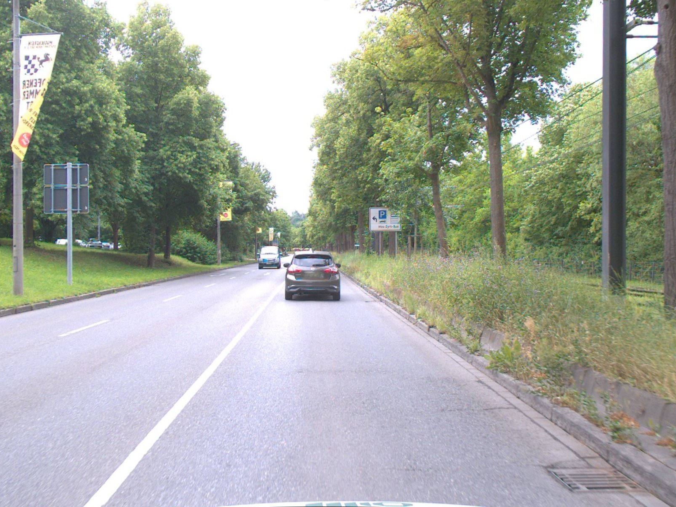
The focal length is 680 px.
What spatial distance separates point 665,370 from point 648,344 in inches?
31.1

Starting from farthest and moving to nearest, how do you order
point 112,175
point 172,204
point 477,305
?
point 172,204 > point 112,175 > point 477,305

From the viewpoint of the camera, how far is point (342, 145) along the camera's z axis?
121 ft

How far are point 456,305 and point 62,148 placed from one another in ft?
85.5

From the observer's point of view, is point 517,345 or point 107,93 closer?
point 517,345

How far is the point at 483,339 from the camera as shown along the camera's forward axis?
10766 mm

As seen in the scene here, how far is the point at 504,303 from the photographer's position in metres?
10.6

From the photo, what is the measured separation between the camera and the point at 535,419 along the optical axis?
6.42 m

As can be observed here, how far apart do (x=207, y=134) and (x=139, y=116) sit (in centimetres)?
441

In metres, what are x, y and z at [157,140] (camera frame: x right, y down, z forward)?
(-11.67, -6.93, 43.78)

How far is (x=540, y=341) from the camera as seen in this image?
7.92 metres

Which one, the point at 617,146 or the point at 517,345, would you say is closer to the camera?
the point at 517,345

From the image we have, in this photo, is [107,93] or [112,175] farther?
[112,175]

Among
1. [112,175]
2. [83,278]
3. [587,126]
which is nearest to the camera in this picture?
[83,278]

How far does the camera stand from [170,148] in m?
43.0

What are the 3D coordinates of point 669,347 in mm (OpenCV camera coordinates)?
(2753, 740, 5734)

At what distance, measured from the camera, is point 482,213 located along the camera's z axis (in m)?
72.6

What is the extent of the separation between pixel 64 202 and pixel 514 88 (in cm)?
1758

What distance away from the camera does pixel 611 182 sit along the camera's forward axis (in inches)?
533

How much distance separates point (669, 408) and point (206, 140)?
40.9 m

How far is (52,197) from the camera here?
26165mm

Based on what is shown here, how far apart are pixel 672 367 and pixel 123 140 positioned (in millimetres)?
34915

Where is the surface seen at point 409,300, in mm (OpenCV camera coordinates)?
(1650, 1040, 15879)
